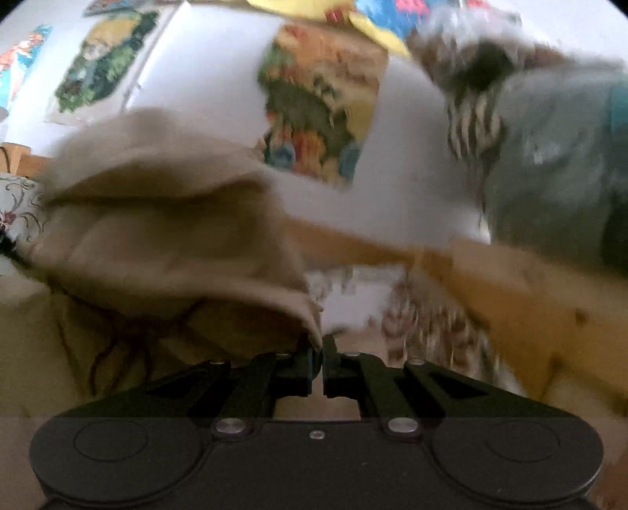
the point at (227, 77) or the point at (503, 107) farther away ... point at (227, 77)
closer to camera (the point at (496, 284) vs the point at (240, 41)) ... point at (496, 284)
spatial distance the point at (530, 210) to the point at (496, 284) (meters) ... 0.136
